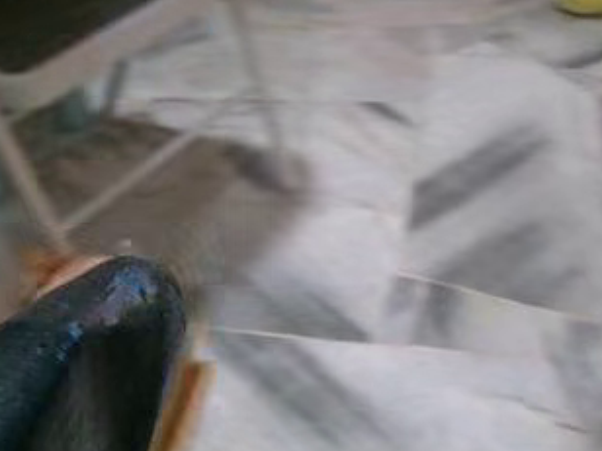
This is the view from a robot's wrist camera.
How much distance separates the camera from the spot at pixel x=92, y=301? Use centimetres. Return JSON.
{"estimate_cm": 8.2}
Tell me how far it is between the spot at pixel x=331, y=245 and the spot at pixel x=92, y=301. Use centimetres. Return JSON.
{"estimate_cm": 110.0}
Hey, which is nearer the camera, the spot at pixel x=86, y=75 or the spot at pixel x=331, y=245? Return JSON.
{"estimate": "spot at pixel x=86, y=75"}
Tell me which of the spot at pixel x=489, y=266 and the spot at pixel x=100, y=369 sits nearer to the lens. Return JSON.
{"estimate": "spot at pixel x=100, y=369"}
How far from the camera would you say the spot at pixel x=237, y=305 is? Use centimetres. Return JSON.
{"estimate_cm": 109.7}
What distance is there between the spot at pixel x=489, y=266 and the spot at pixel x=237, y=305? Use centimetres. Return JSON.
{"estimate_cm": 36.4}
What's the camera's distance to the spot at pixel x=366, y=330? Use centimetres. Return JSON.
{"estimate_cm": 105.1}
